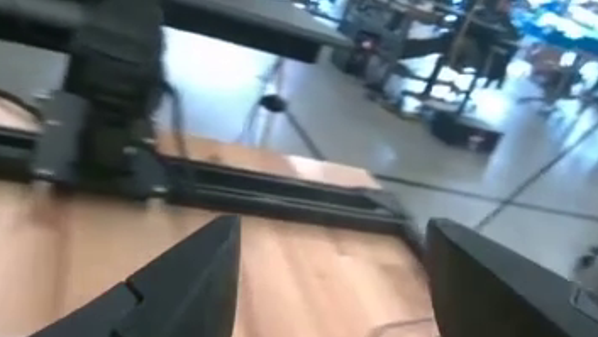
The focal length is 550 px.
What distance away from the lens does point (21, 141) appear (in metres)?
0.54

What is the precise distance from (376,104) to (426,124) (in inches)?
17.97

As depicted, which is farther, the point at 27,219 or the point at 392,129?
the point at 392,129

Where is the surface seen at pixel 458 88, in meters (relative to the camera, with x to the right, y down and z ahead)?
(1.362, -0.685, 4.680)

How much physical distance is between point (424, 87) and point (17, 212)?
4.47 m

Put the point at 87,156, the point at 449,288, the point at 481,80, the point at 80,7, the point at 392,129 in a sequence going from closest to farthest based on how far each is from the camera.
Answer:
the point at 449,288
the point at 87,156
the point at 80,7
the point at 392,129
the point at 481,80

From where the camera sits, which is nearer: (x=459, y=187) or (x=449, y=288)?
(x=449, y=288)

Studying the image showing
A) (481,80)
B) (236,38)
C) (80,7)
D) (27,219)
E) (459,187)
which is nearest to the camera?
(27,219)

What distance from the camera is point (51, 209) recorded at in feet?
1.62

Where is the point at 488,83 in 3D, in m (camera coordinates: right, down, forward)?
(1.659, -0.744, 4.778)

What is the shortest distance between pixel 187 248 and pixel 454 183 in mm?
3604

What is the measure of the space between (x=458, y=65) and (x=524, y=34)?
692mm

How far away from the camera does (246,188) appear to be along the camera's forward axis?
0.63 m

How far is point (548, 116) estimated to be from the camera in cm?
486.0

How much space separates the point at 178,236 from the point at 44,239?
0.394 ft

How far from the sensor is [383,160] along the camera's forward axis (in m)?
3.46

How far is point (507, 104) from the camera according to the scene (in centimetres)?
486.6

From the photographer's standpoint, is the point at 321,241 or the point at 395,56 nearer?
the point at 321,241

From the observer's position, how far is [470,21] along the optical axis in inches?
171.83

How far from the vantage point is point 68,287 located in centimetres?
41.8

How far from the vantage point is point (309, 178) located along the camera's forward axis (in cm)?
72.8

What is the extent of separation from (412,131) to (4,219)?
4.02m

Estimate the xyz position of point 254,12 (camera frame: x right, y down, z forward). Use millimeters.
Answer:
(-77, -272, 944)
